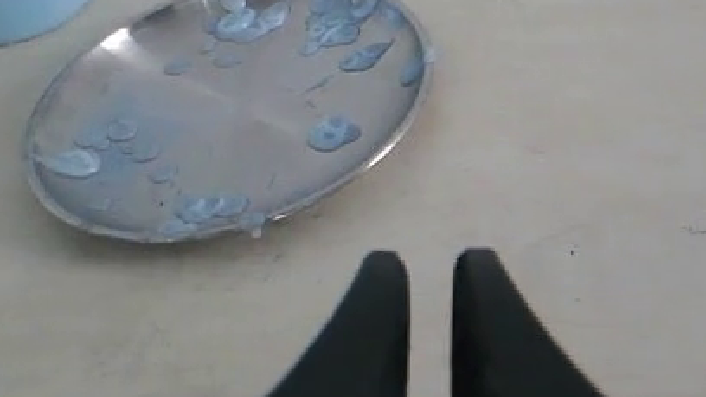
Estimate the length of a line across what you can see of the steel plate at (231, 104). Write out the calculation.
Real size: about 19.7 cm
Opposite edges: (49, 210), (406, 8)
Apparent size = sqrt((406 - 49)^2 + (210 - 8)^2) = 410 px
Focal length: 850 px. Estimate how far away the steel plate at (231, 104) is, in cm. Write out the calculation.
Distance from the camera = focal length * real size / apparent size = 850 * 19.7 / 410 = 40.8 cm
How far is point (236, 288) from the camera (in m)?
0.339
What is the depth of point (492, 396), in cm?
8.1
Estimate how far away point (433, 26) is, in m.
0.467
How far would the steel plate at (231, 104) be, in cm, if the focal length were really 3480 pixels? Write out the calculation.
Distance from the camera = focal length * real size / apparent size = 3480 * 19.7 / 410 = 167.2 cm
